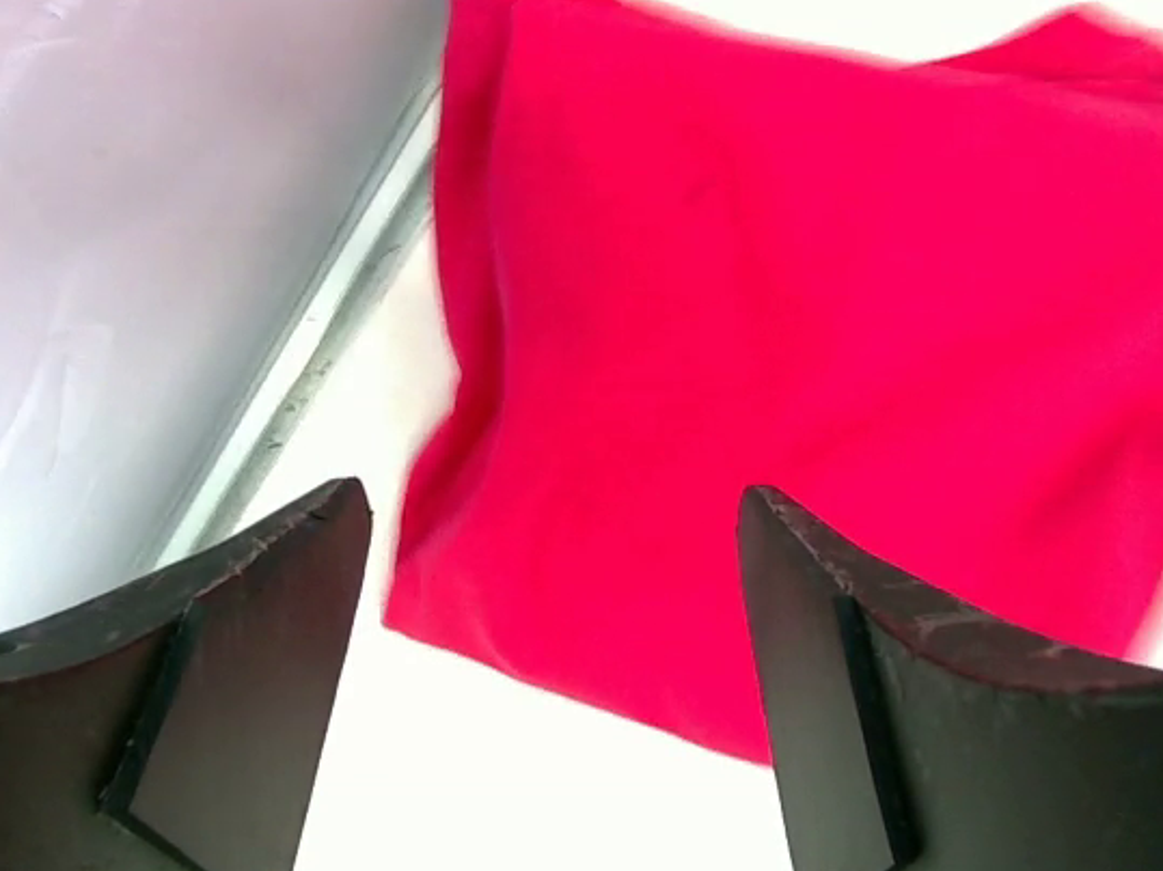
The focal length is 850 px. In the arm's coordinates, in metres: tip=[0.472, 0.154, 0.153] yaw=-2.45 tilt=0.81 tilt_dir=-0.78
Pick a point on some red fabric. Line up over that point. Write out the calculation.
Red fabric: at (928, 300)
Where the gripper would land: (610, 427)
Offset right in the image ≈ 0.098 m
Offset up in the image ≈ 0.041 m
Image right, in the arm's axes = (cos(yaw), sin(yaw)) = (cos(-2.45), sin(-2.45)) = (-0.770, -0.638)
Image up, in the arm's axes = (-sin(yaw), cos(yaw)) = (0.638, -0.770)
Move = offset right · image right + offset up · image up = 0.098 · (-0.770, -0.638) + 0.041 · (0.638, -0.770) = (-0.049, -0.094) m
Goal = tip + move = (0.472, 0.154) + (-0.049, -0.094) = (0.423, 0.060) m
Distance to move = √((-0.049)² + (-0.094)²) = 0.106 m
Lined up to begin with (within 0.02 m)? 0.106 ≥ 0.02, so no
